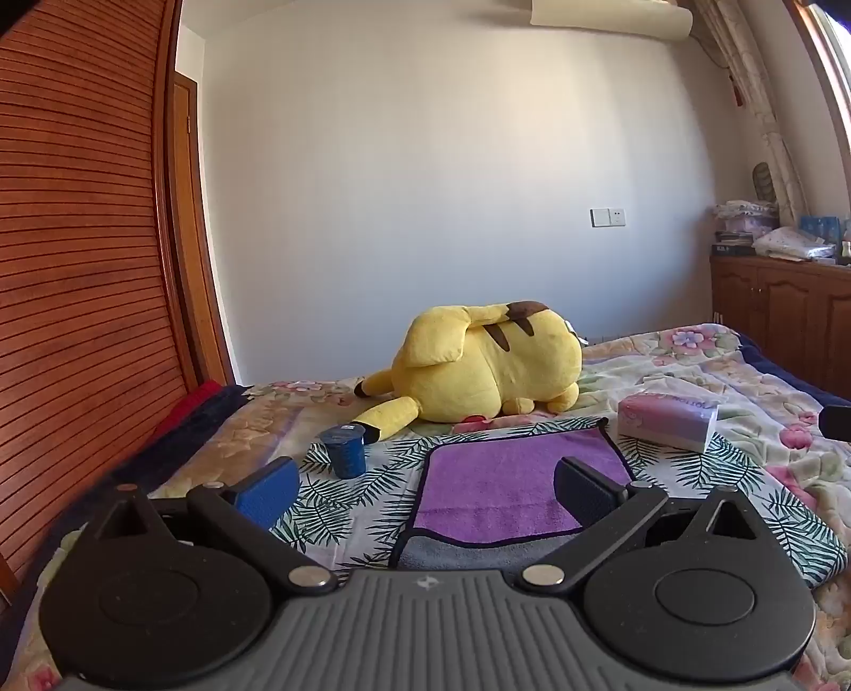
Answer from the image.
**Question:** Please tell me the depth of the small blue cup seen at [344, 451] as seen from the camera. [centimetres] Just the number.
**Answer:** 56

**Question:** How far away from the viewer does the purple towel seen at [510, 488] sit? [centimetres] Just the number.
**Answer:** 49

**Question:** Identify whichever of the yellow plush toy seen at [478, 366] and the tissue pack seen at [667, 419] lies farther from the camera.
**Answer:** yellow plush toy

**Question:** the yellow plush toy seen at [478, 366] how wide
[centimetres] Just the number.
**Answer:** 21

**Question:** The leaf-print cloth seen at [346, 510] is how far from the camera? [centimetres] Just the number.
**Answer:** 50

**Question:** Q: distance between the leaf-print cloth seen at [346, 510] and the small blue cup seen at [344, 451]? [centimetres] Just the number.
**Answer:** 9

